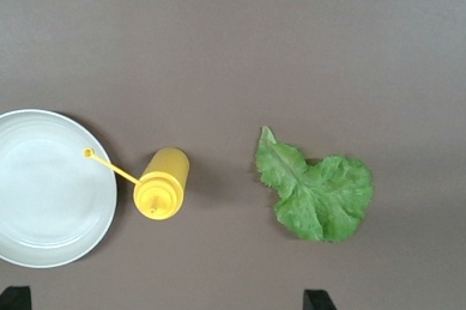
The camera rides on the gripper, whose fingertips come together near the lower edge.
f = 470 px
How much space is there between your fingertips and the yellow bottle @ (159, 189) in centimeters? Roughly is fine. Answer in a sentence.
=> I'd put it at 27 centimetres.
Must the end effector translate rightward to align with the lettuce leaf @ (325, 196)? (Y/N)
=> Y
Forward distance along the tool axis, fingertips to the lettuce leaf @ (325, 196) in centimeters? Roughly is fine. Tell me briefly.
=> 40 centimetres from the fingertips.
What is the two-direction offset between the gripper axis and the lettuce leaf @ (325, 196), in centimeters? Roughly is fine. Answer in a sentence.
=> Move 17 centimetres right and 7 centimetres down.
